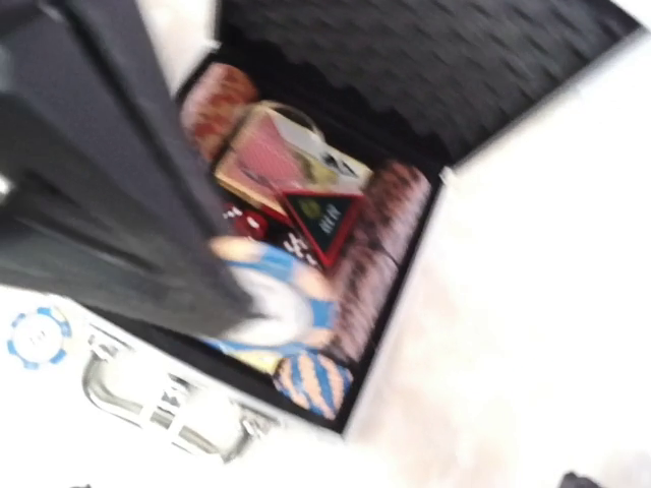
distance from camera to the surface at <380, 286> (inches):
12.5
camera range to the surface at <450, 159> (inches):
14.4
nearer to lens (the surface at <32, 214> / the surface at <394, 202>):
surface at <32, 214>
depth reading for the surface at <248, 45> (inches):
13.7
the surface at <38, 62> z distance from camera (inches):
2.5
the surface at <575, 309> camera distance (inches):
16.0
